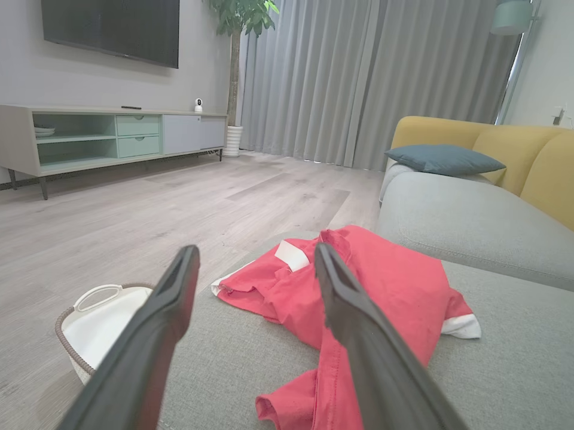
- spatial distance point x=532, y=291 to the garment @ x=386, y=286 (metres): 0.3
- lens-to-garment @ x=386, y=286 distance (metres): 0.3
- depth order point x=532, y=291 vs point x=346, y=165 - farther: point x=346, y=165
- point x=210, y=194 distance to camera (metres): 2.0
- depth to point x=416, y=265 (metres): 0.4
